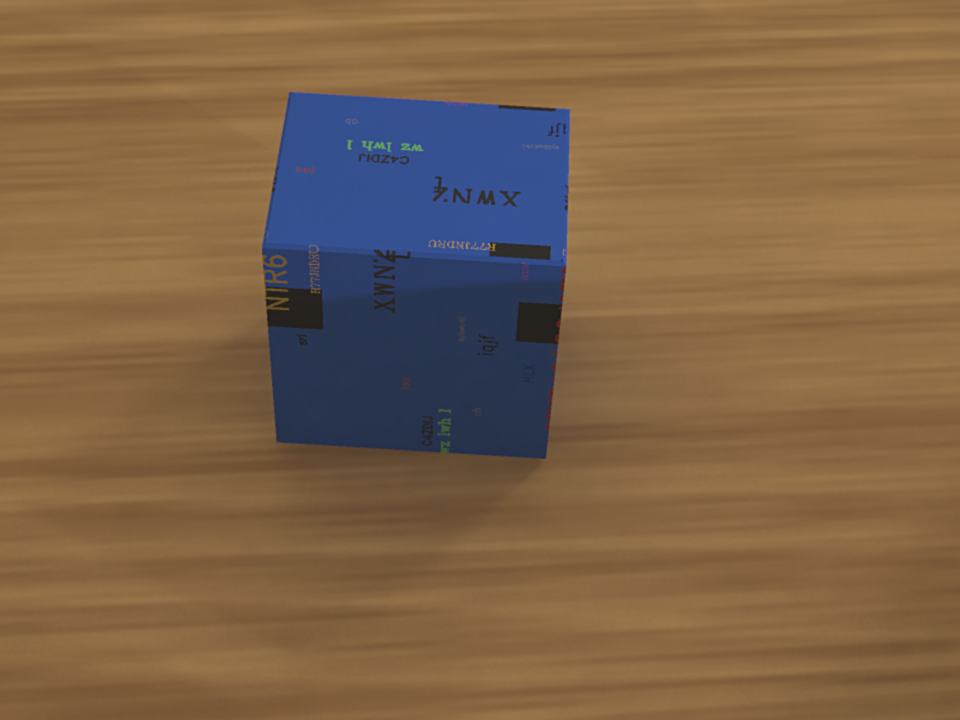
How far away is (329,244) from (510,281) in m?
0.038

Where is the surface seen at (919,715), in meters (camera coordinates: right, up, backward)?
(0.093, -0.075, -0.388)

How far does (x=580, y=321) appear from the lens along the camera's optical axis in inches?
18.02

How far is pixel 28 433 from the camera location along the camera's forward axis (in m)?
0.428

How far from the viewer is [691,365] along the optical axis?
45.0 cm

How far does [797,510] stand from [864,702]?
0.166 feet

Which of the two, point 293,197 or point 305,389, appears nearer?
point 293,197

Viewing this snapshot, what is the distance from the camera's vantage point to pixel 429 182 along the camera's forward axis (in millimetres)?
392

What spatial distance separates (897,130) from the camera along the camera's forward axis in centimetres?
50.8

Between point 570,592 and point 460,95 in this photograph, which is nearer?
point 570,592

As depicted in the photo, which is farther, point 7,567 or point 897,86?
point 897,86

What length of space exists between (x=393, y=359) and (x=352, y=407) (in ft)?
0.065

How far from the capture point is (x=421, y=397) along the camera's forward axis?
0.413 m

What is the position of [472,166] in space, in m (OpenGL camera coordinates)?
(-0.002, 0.042, -0.396)

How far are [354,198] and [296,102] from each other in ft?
0.108

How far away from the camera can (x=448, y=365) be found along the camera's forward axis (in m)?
0.404

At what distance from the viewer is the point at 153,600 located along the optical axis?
0.400 m
